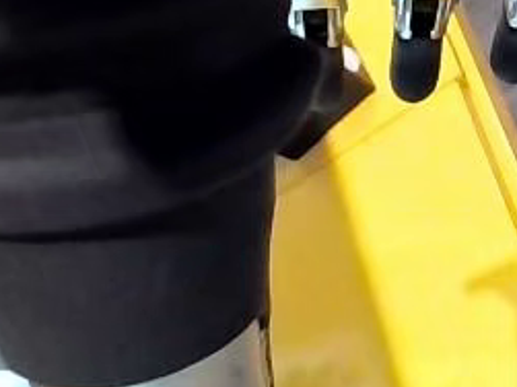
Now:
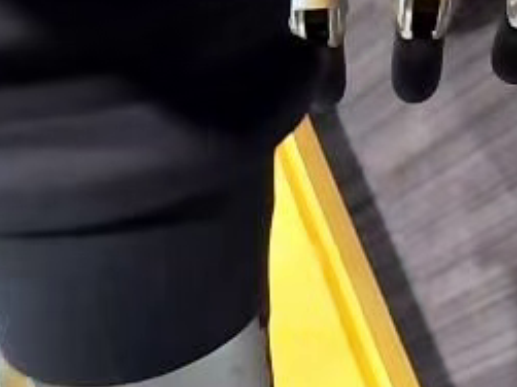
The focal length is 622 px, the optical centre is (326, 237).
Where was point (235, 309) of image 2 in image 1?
on the gripper
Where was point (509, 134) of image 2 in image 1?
out of view
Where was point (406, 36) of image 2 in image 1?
on the gripper
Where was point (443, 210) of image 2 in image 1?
out of view
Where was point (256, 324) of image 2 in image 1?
on the gripper
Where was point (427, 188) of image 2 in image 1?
out of view
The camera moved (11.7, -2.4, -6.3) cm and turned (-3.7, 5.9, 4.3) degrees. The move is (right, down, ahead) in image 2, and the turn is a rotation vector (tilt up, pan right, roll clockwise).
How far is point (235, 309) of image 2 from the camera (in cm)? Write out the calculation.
Same point in image 1: it moves with the camera, so can't triangulate
Depth ≈ 6.0 cm
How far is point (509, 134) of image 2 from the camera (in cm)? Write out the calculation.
Same point in image 1: out of view, so can't triangulate
Depth ≈ 63.3 cm
